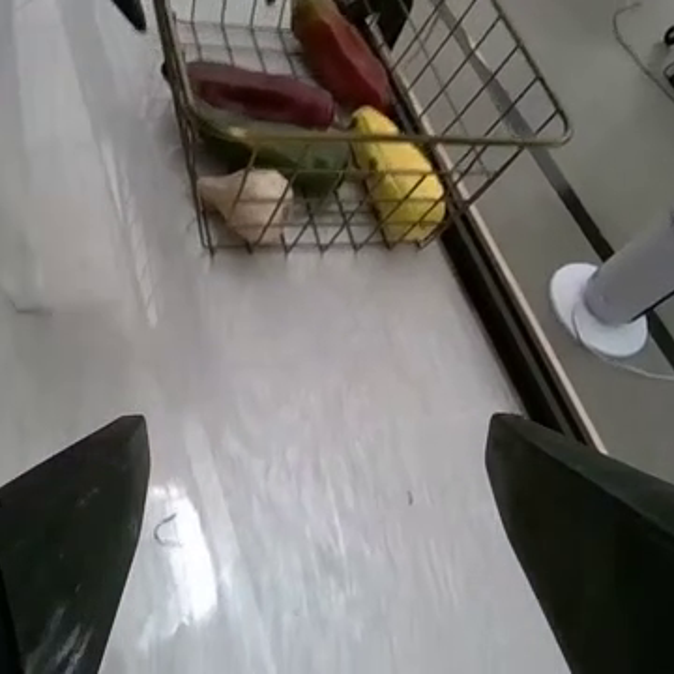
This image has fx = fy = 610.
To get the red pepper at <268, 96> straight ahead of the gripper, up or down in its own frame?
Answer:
up
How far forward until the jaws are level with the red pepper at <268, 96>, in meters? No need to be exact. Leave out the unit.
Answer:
0.37
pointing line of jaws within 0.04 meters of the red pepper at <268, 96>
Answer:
No
